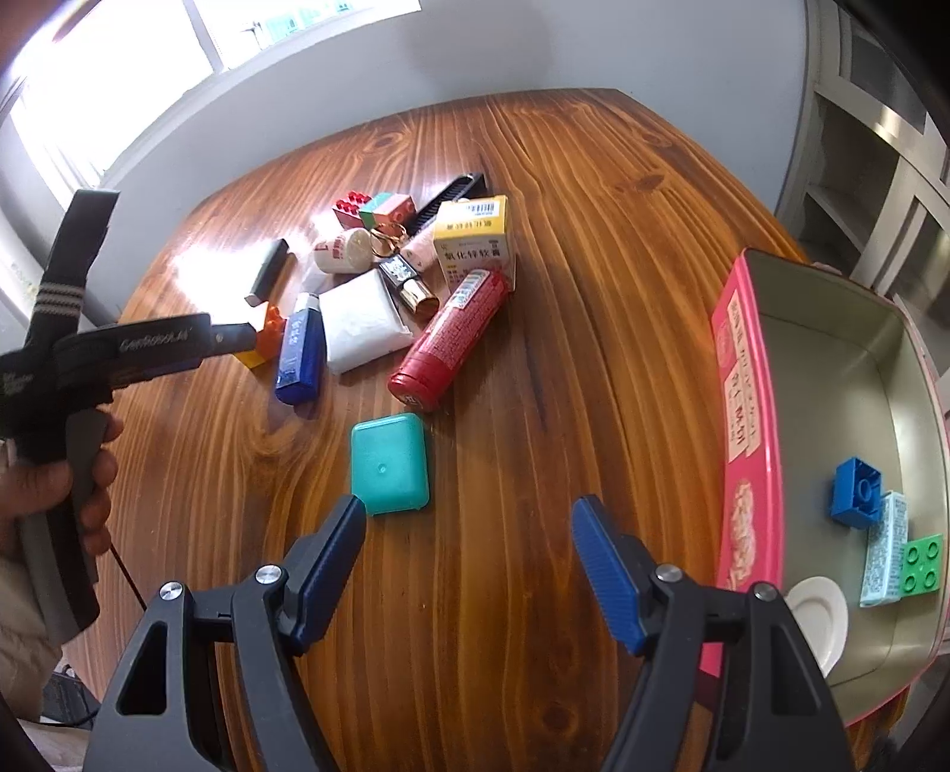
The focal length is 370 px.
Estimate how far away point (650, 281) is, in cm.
22.0
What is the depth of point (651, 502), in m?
0.16
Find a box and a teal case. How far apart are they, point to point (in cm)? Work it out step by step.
Box: at (473, 237), depth ≈ 19.7 cm
Teal case: at (387, 449), depth ≈ 18.1 cm
Offset in the image plane ≈ 12.8 cm
Depth offset = 19.7 - 18.1 = 1.6 cm
Distance = √(offset in the image plane² + depth offset²) = √(12.8² + 1.6²) = 12.9 cm
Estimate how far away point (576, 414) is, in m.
0.19
